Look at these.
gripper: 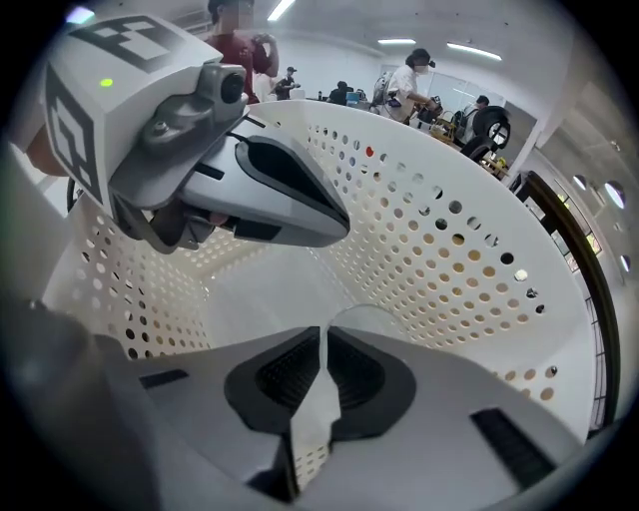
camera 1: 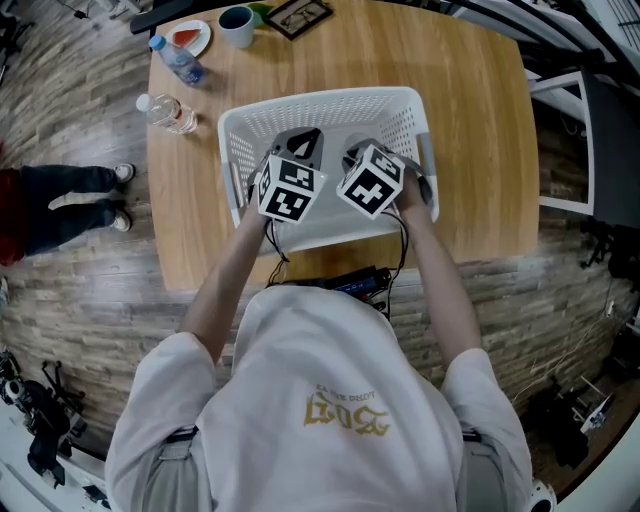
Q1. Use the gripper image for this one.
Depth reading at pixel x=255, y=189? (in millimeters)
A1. 90 mm

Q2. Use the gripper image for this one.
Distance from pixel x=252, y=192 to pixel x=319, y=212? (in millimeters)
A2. 50 mm

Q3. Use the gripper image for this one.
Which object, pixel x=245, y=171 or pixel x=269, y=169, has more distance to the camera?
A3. Pixel x=269, y=169

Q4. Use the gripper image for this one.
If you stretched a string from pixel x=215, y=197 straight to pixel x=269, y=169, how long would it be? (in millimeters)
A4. 59 mm

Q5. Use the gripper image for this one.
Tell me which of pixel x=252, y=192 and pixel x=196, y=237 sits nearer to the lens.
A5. Pixel x=252, y=192

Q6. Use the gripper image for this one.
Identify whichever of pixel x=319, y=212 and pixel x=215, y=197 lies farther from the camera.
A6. Pixel x=319, y=212

